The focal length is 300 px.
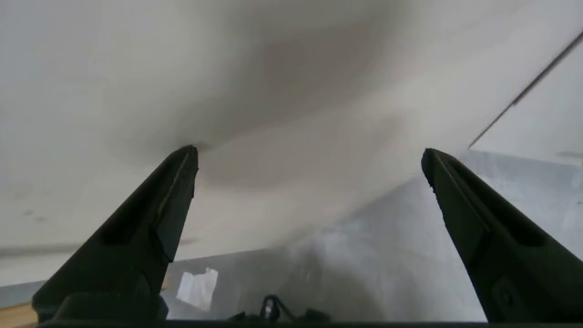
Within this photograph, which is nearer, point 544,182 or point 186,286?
point 544,182

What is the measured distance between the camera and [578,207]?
0.592 m

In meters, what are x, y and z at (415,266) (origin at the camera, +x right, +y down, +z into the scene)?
(0.288, 0.235, 0.673)

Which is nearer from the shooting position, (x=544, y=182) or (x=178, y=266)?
(x=544, y=182)

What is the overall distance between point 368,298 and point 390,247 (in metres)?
0.128

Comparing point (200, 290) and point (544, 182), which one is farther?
point (200, 290)

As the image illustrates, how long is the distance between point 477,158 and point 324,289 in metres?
0.468

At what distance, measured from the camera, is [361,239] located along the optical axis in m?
0.723

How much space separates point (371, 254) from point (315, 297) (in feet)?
0.563

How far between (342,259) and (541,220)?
0.424 m

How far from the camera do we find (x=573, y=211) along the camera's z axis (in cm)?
59.3

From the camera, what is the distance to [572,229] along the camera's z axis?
589 mm

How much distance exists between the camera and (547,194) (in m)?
0.612

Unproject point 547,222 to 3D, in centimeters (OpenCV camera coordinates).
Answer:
(53.0, 12.3, 60.5)

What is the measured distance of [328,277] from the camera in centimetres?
72.7

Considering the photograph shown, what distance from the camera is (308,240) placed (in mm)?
764

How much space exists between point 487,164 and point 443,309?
33.5 centimetres

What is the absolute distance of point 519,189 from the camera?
0.631 m

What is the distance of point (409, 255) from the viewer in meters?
0.682

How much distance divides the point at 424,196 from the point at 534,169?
225 mm

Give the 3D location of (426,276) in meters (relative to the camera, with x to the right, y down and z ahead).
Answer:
(0.309, 0.255, 0.664)
